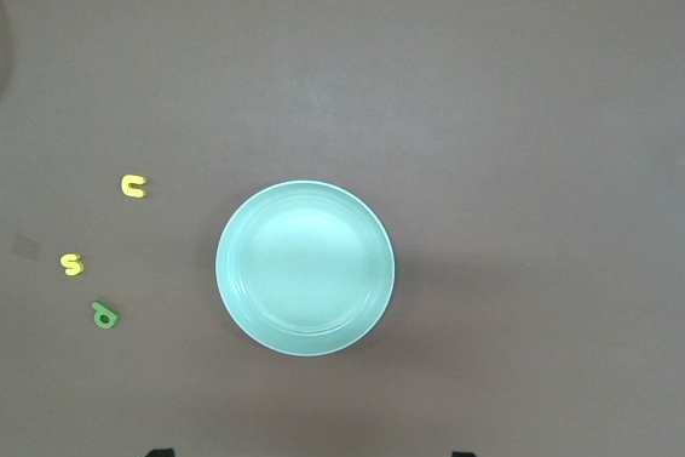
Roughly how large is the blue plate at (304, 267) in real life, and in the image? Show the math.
Real size ~ 19.7 cm
Edge pixels: (242, 205), (367, 330)
Apparent size = sqrt((367 - 242)**2 + (330 - 205)**2) = 177 px
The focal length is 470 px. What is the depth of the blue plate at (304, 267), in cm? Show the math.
Distance from the camera = focal length * real size / apparent size = 470 * 19.7 / 177 = 52.3 cm
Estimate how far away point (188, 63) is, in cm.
49.5
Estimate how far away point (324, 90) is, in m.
0.502
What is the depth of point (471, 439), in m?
0.599
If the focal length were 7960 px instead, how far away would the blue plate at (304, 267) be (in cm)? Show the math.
Distance from the camera = focal length * real size / apparent size = 7960 * 19.7 / 177 = 885.9 cm
